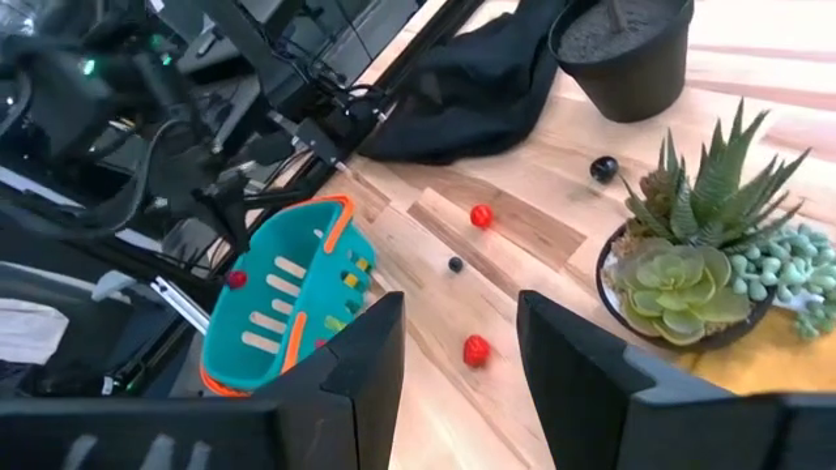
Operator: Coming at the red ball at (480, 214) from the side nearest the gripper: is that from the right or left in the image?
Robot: left
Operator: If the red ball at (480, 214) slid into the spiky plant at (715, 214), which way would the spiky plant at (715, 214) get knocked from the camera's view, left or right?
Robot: right
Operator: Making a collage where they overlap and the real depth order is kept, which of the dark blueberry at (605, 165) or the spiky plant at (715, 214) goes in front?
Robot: the spiky plant
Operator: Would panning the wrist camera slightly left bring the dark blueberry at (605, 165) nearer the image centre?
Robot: no
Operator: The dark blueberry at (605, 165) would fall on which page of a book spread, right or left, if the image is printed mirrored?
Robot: left
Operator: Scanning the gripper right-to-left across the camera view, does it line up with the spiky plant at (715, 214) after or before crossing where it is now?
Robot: before
